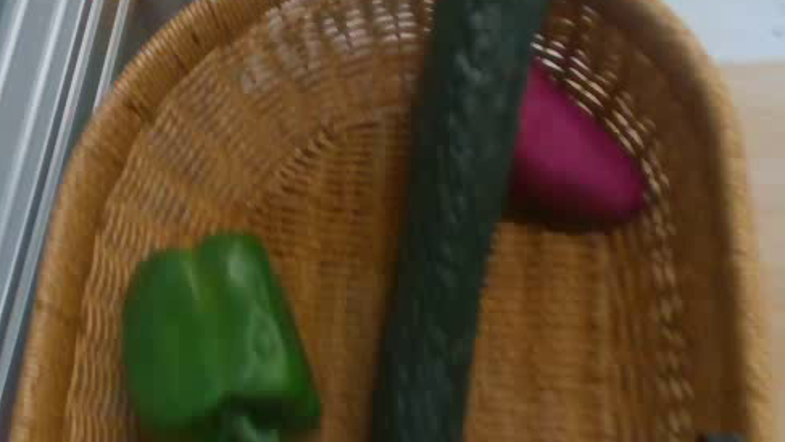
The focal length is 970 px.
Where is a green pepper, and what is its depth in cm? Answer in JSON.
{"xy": [220, 347], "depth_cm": 35.7}
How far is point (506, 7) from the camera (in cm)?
33.7
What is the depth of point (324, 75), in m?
0.439
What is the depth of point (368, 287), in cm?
41.5
